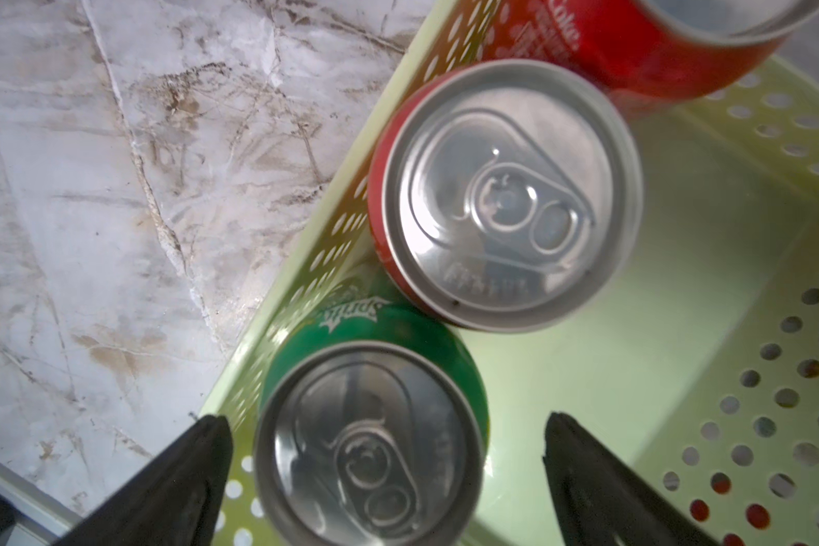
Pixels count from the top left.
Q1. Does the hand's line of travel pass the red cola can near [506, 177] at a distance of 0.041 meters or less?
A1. no

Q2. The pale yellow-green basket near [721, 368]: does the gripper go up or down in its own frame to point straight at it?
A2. down

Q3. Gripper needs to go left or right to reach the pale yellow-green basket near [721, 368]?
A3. right

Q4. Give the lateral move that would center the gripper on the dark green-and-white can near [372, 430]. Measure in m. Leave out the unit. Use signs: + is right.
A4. -0.004

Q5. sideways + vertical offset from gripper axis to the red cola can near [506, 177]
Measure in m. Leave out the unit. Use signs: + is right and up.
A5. [0.025, 0.064]

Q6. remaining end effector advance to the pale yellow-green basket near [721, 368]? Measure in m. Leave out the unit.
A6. 0.070

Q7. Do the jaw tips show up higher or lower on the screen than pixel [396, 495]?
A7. higher

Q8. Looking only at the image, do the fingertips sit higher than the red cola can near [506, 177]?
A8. no

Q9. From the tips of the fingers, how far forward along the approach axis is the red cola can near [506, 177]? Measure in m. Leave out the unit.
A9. 0.011

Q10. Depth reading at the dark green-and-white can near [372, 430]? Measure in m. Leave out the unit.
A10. 0.082

